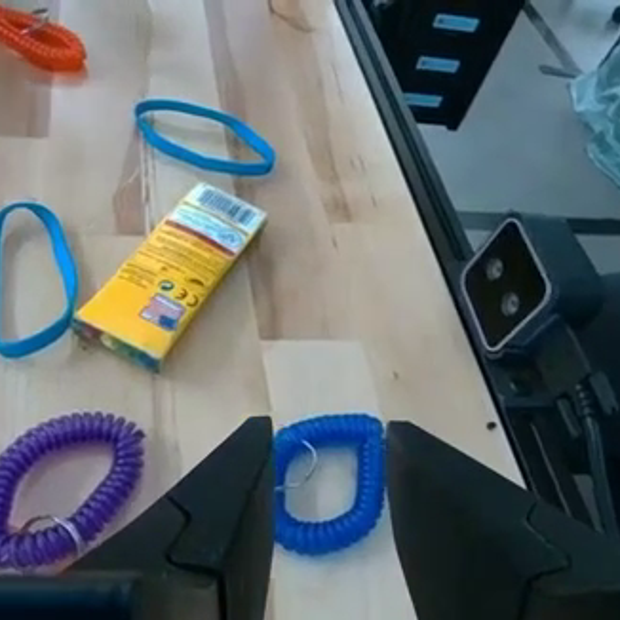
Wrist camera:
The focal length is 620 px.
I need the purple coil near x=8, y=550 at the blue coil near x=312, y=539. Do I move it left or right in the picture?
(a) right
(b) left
a
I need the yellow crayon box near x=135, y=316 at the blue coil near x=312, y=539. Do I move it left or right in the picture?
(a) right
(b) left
a
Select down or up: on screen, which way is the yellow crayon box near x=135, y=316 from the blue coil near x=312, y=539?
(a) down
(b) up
b
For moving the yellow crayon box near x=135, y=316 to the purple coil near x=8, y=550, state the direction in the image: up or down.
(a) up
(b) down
b
